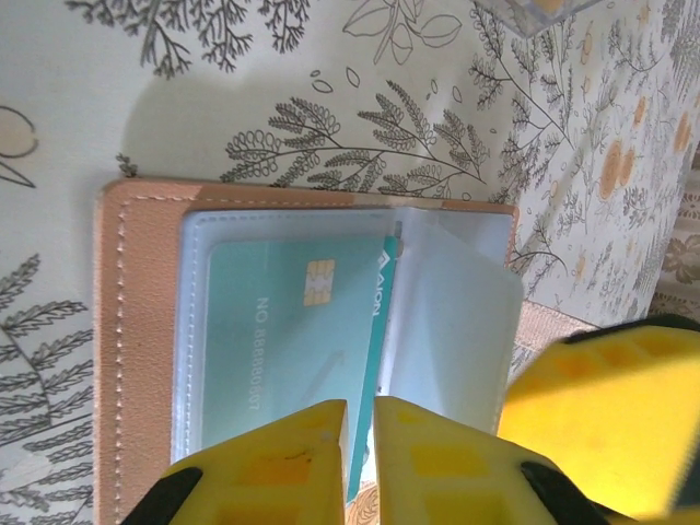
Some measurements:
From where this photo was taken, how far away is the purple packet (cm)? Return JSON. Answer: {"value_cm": null}
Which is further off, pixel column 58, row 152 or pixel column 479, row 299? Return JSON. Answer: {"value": "pixel column 479, row 299"}
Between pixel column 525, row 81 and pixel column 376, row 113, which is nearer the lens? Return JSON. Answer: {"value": "pixel column 376, row 113"}
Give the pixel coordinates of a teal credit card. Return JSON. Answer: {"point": [284, 328]}
